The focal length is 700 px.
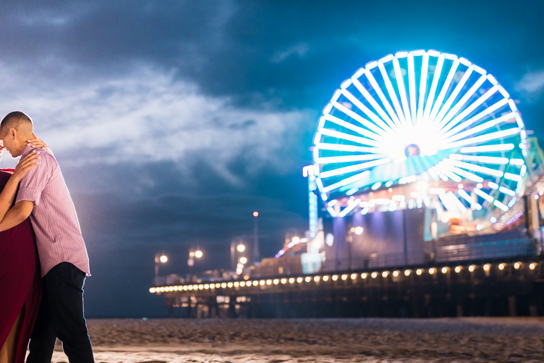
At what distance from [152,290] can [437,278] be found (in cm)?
4400

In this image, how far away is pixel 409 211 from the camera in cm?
4514

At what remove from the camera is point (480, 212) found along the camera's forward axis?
158 feet

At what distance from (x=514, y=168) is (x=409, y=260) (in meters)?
9.05

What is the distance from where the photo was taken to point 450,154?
47.1 m

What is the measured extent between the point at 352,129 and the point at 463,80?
8498 millimetres

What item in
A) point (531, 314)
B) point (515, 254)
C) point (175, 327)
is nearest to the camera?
point (175, 327)

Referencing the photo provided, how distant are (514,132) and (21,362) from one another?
4411 centimetres

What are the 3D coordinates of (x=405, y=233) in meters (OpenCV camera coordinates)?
(8.44, 3.23, 45.17)

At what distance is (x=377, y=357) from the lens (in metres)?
9.13

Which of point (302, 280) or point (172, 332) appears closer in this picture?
point (172, 332)

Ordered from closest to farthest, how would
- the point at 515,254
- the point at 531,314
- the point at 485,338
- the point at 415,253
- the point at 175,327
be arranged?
the point at 485,338, the point at 175,327, the point at 531,314, the point at 515,254, the point at 415,253

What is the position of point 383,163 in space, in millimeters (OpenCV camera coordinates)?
(7815, -1323, 49331)

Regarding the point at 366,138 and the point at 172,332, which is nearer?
the point at 172,332

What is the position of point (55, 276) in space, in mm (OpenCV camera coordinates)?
(-1233, 537, 3945)

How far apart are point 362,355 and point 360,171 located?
41.7 meters

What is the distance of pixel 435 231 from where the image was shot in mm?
44372

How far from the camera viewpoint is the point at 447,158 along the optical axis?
47118 millimetres

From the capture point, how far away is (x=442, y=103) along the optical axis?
4669 cm

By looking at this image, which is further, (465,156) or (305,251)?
(305,251)

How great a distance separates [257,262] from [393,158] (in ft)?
104

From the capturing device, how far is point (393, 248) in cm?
4570

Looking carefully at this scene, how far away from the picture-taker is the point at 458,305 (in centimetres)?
3473
